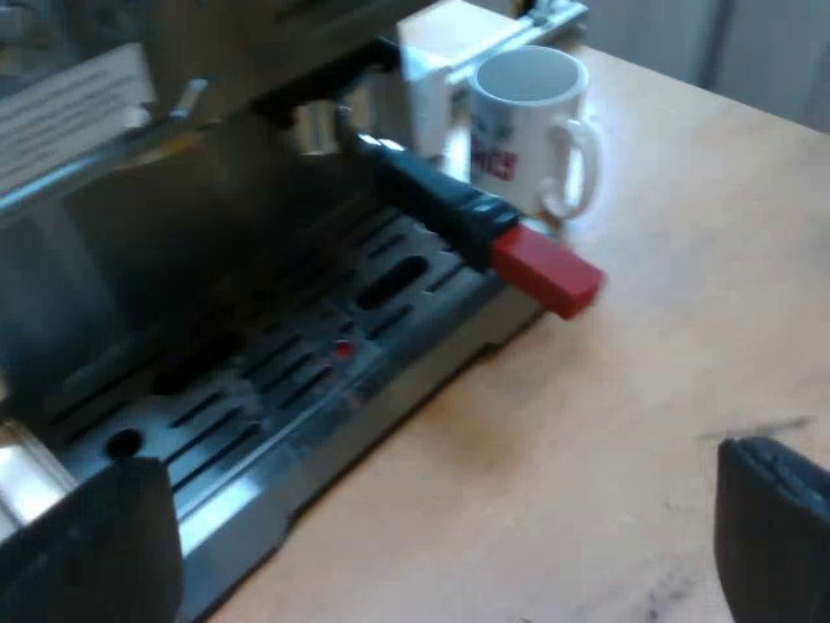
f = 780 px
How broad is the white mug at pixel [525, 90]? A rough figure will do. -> 3 in.
